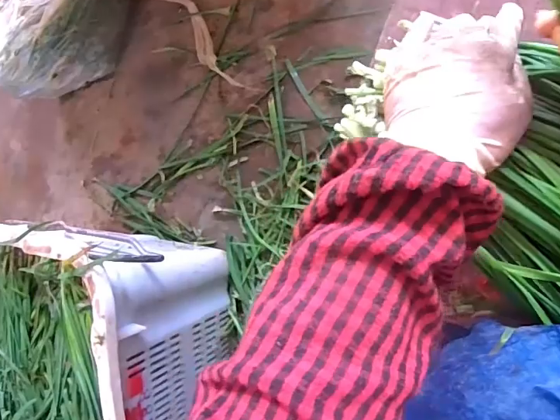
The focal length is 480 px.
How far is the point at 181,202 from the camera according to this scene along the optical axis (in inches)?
35.71

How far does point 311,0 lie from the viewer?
0.787 m

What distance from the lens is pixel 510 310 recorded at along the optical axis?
34.8 centimetres

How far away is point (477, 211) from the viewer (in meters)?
0.237

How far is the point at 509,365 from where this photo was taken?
252 mm

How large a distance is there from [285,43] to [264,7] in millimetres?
101

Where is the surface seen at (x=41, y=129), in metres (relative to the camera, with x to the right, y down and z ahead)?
(-0.619, -0.227, 1.090)

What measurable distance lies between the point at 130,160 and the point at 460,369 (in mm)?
860

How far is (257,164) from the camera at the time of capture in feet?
2.704

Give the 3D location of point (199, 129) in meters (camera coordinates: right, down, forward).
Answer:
(-0.155, -0.151, 0.873)

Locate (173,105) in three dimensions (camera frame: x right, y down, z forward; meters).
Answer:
(-0.219, -0.208, 0.912)

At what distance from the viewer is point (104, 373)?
1.664 ft

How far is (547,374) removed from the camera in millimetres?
233

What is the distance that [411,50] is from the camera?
0.294 meters
